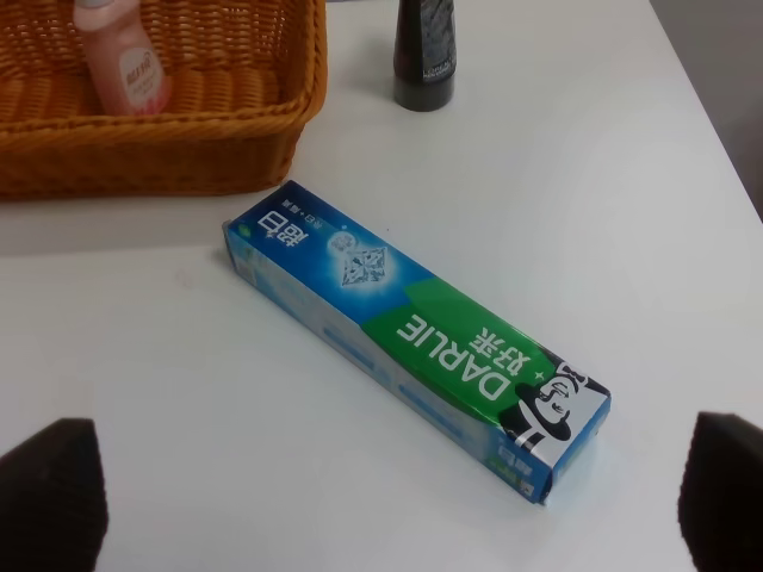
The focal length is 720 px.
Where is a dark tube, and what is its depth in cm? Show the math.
Location: (426, 54)
Edge pixels: (394, 56), (456, 56)
Size in pixels = 456 - 394 = 62 px
Real size ≈ 4.6 cm
Depth = focal length * real size / size in pixels = 720 * 4.6 / 62 = 53.4 cm
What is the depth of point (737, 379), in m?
0.413
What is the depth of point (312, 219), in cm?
43.5
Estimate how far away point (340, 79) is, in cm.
58.4
